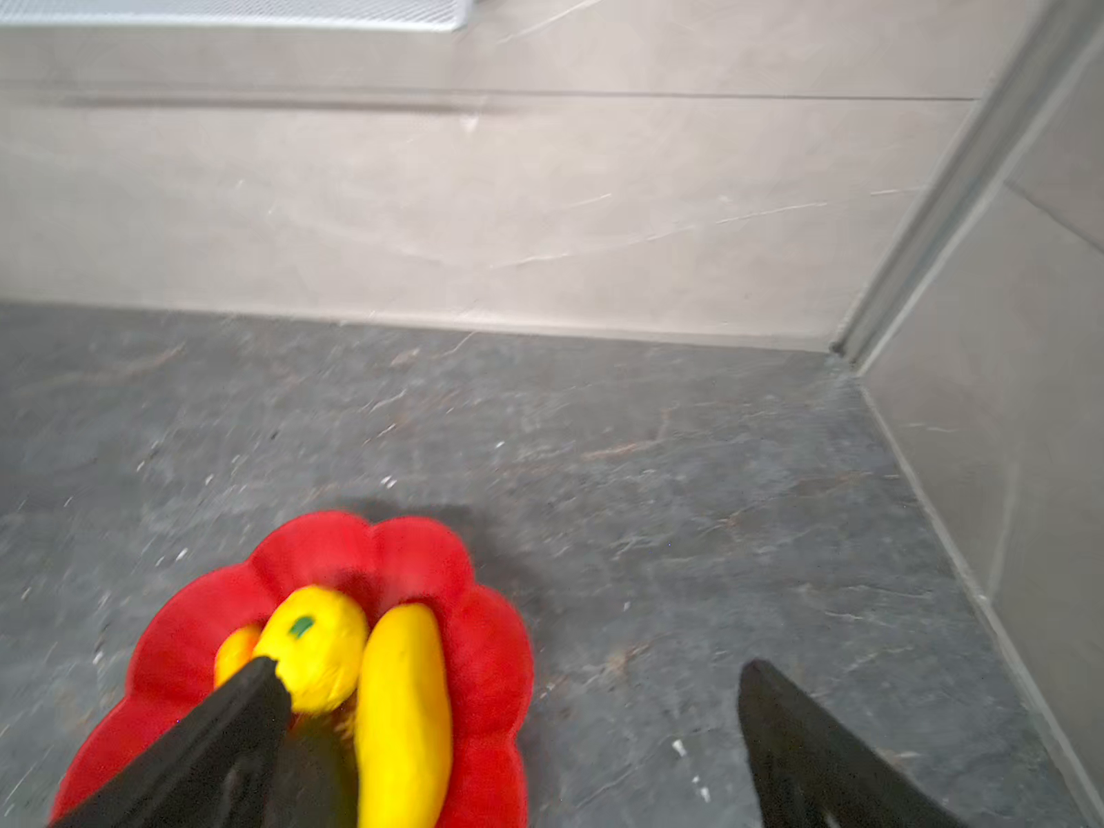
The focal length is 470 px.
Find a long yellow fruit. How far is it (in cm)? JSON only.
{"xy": [403, 711], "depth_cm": 25.4}
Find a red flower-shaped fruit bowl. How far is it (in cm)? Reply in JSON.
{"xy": [399, 562], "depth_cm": 33.9}
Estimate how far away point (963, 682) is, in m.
0.319
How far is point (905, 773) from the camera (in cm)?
28.7
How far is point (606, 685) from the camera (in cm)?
31.6
